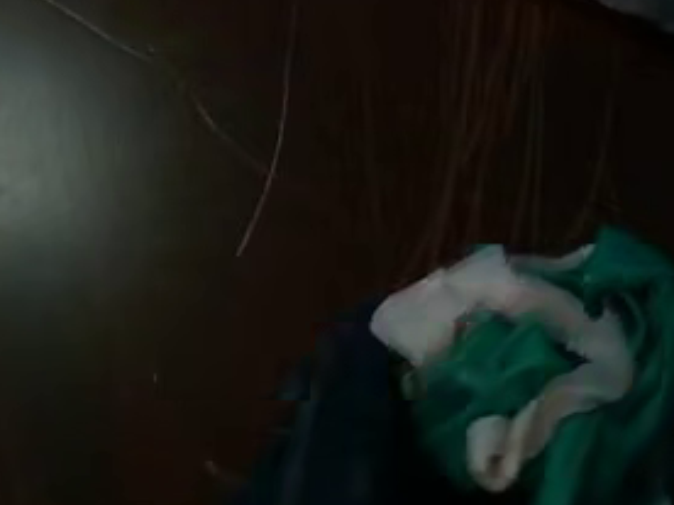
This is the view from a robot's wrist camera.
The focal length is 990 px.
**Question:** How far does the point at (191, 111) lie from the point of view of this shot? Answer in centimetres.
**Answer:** about 13.4 centimetres

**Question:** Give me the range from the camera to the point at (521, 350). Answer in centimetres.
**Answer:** about 8.1 centimetres

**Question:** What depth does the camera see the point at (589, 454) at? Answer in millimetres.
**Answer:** about 80 millimetres

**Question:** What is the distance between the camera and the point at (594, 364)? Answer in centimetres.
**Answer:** about 8.1 centimetres

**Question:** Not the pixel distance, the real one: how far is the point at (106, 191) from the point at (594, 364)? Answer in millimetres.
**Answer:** about 71 millimetres

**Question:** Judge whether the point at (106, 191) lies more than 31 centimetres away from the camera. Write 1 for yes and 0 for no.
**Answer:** 0

